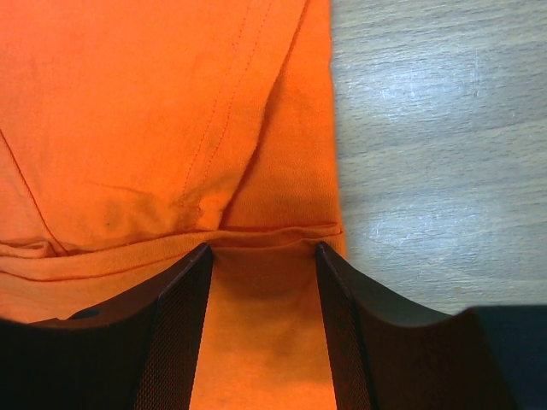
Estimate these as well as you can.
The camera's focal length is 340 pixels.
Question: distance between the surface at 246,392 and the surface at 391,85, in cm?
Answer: 16.0cm.

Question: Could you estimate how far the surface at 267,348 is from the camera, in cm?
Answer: 16.3cm.

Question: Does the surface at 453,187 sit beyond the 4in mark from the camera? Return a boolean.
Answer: True

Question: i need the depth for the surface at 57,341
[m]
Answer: 0.046m.

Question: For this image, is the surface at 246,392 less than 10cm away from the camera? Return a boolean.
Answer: False

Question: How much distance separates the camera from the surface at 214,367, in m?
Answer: 0.168m.

